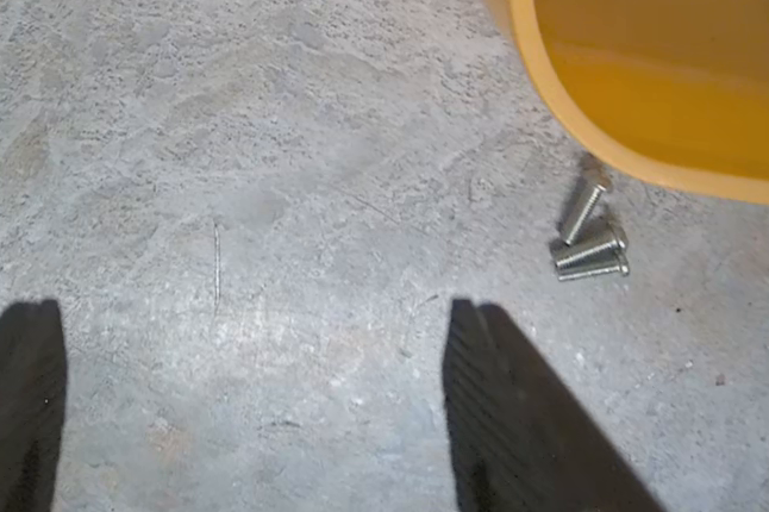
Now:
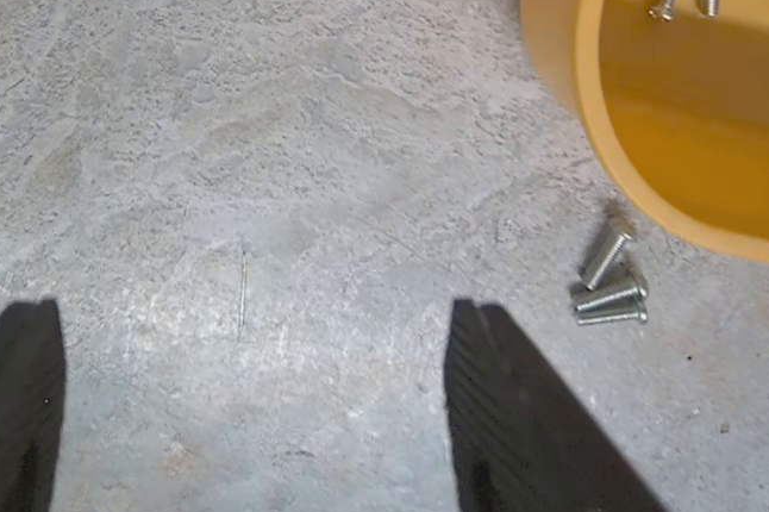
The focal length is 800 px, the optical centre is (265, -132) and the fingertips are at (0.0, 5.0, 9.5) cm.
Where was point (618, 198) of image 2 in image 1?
[586, 149]
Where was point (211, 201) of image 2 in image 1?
[180, 176]
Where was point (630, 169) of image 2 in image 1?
[582, 117]
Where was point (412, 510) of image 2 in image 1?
[402, 476]
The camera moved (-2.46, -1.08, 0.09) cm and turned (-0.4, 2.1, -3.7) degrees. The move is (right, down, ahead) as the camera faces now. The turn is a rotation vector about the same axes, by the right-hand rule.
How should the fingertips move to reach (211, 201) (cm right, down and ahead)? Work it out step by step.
Match in image 1: (180, 176)
Lens distortion: small
Without the rotation = (180, 176) rotated by (0.4, -2.1, 3.7) degrees = (131, 164)
Parallax in x = 131 - 211 = -80 px
Pixels from centre = 131 - 265 = -134 px
Depth = (focal length * move right - pixels from centre * move ahead) / parallax = (800 * (-2.46) - (-134) * 0.09) / (-80) = (-1968 - (-12.06)) / (-80) = -1955.94 / (-80) = 24.4 cm
Right of the camera ≈ -1.6 cm
Down from the camera ≈ 9.5 cm
Offset = (right, down, depth) - fingertips = (-1.6, 9.5, 24.4) - (0.0, 5.0, 9.5) = (-1.6, 4.5, 14.9) cm
Between the fingers? no
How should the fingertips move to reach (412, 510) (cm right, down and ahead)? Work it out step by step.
Match in image 1: (402, 476)
Lens distortion: small
Without the rotation = (402, 476) rotated by (0.4, -2.1, 3.7) degrees = (333, 471)
Parallax in x = 333 - 412 = -79 px
Pixels from centre = 333 - 265 = 68 px
Depth = (focal length * move right - pixels from centre * move ahead) / parallax = (800 * (-2.46) - 68 * 0.09) / (-79) = (-1968 - 6.12) / (-79) = -1974.12 / (-79) = 25.0 cm
Right of the camera ≈ 4.7 cm
Down from the camera ≈ 18.7 cm
Offset = (right, down, depth) - fingertips = (4.7, 18.7, 25.0) - (0.0, 5.0, 9.5) = (4.7, 13.7, 15.5) cm
Between the fingers? no
